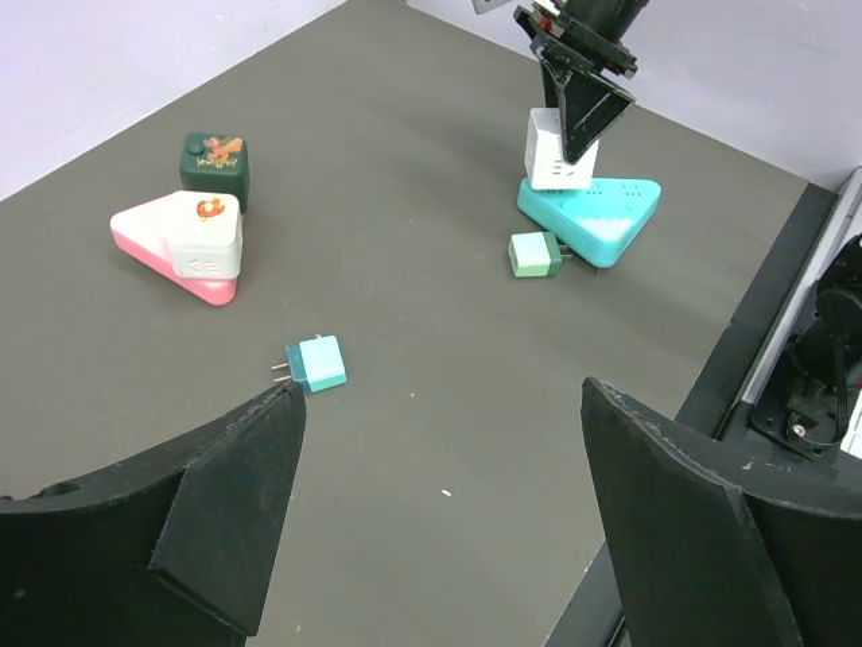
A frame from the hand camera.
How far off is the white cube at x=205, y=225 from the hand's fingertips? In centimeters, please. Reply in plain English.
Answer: The Euclidean distance from the gripper fingertips to the white cube at x=205, y=225 is 37.3cm.
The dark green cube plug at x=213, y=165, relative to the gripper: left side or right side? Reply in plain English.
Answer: From the hand's current position, the dark green cube plug at x=213, y=165 is to the left.
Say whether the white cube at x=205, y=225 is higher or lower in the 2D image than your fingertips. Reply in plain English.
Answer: In the 2D image, the white cube at x=205, y=225 appears higher than the fingertips.
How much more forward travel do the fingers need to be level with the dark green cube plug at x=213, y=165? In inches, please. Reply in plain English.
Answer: The along-axis distance from the fingertips to the dark green cube plug at x=213, y=165 works out to 13.6in.
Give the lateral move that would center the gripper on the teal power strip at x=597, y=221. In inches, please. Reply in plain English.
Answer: The lateral move that lines the hand up with the teal power strip at x=597, y=221 is 6.0in to the right.
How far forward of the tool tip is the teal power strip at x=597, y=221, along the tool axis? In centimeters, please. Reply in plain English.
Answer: Measured along the approach axis, the fingertips are short of the teal power strip at x=597, y=221 by 33.0cm.
